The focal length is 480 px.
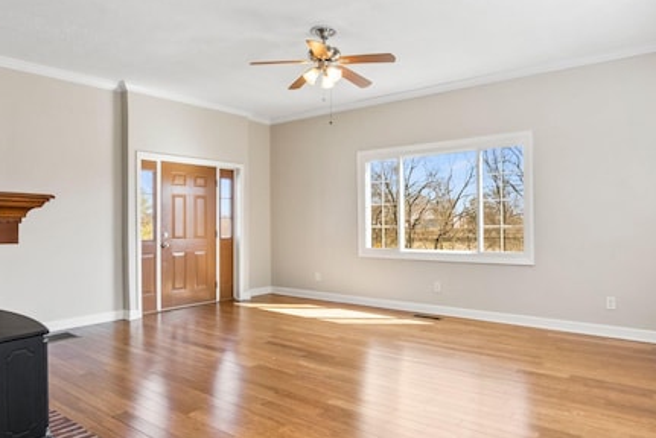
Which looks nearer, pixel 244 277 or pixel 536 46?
pixel 536 46

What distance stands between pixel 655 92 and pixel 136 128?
5.42 m

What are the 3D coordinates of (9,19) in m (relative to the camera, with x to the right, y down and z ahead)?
(-2.50, -1.58, 3.81)

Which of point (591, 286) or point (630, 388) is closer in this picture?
point (630, 388)

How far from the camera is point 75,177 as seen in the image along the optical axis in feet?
17.1

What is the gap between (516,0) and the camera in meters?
3.45

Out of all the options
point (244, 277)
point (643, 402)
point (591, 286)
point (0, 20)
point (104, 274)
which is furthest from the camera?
point (244, 277)

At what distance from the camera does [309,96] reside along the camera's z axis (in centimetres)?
611

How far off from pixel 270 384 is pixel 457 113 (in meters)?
3.75

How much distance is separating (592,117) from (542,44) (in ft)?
3.05

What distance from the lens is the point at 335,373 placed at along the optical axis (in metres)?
3.66

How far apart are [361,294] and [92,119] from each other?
3903 mm

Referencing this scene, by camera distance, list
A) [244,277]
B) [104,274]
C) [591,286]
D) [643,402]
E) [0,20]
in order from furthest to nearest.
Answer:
[244,277] → [104,274] → [591,286] → [0,20] → [643,402]

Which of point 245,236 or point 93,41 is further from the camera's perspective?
point 245,236

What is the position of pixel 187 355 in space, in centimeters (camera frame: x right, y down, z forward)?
(-120, 117, 418)

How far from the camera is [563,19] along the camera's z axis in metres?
3.78

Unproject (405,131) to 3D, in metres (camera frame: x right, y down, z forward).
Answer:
(0.99, -1.11, 6.02)

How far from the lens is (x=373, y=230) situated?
645 centimetres

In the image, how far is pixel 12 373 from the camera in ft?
6.52

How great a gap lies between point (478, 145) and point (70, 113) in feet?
14.7

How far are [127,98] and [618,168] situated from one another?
5.30 meters

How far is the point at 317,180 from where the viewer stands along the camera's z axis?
22.8ft

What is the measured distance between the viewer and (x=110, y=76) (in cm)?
530
